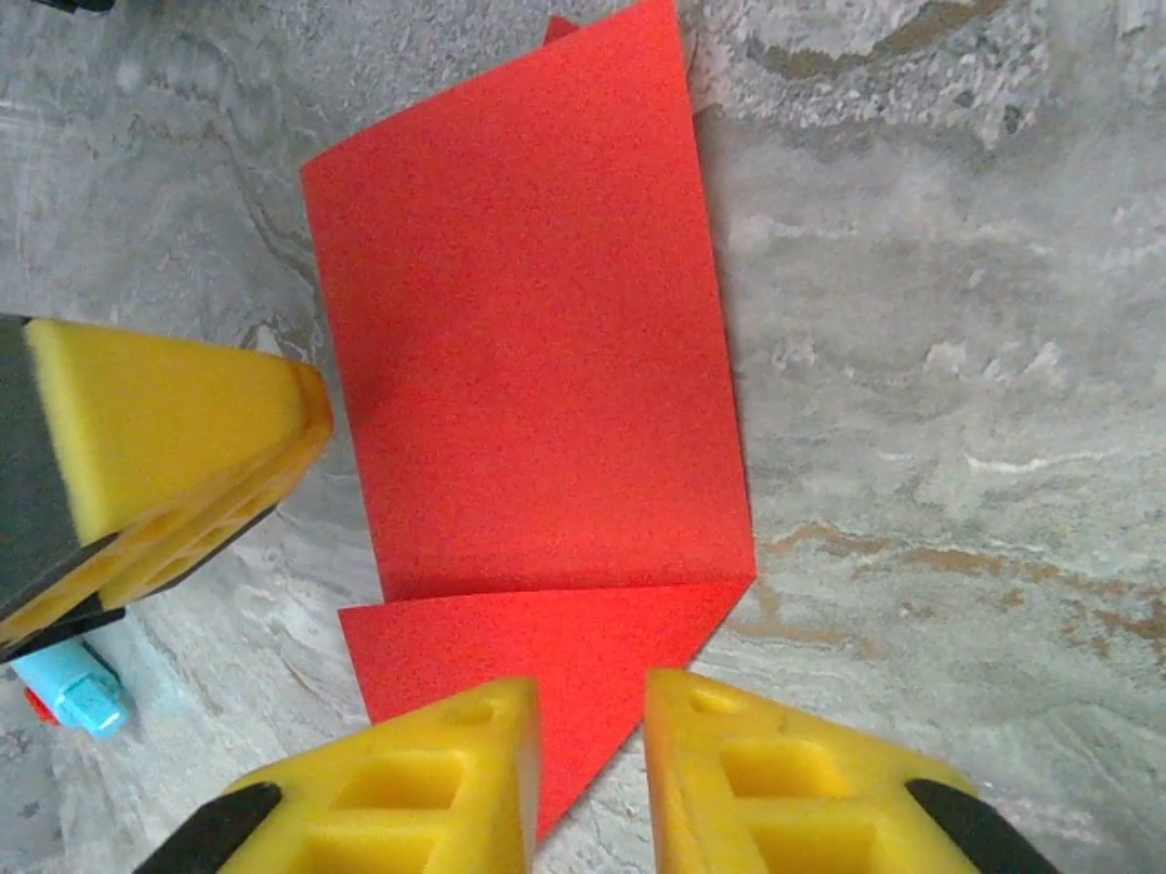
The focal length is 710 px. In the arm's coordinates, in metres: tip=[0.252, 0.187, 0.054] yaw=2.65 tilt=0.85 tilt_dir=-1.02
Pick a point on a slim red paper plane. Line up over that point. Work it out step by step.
Slim red paper plane: pixel (512, 232)
Going straight down, the gripper lands at: (754, 633)
Error right in the image ~ -0.048 m
Error up in the image ~ 0.074 m
Image right, in the arm's axes = (cos(yaw), sin(yaw)) = (cos(2.65), sin(2.65)) = (-0.882, 0.472)
Image up, in the arm's axes = (-sin(yaw), cos(yaw)) = (-0.472, -0.882)
Move = error right * image right + error up * image up = -0.048 * (-0.882, 0.472) + 0.074 * (-0.472, -0.882) = (0.007, -0.088) m
New position = tip + move = (0.252, 0.187) + (0.007, -0.088) = (0.259, 0.099) m
Length of the move = sqrt(0.007**2 + (-0.088)**2) = 0.088 m
Already lined up (within 0.02 m)? 0.088 >= 0.02, so no
